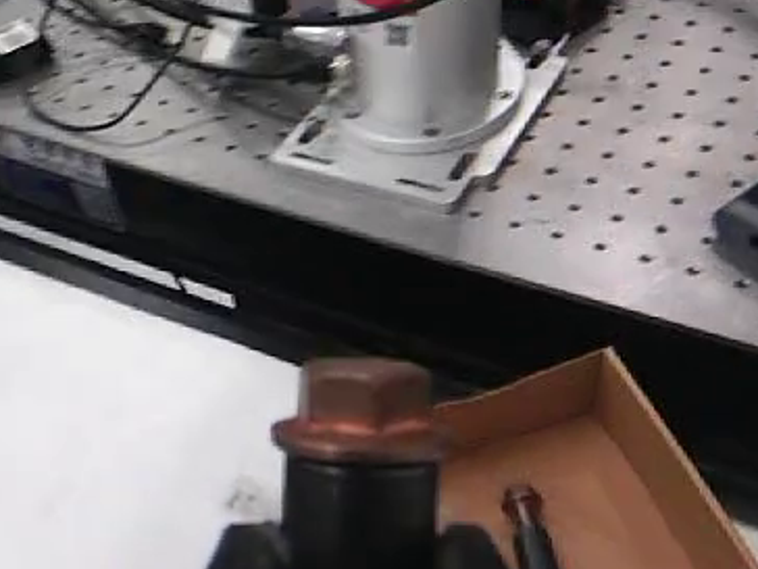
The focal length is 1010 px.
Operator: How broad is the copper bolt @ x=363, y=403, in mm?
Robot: 16mm.
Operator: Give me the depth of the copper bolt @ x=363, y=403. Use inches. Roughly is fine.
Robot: 4in.
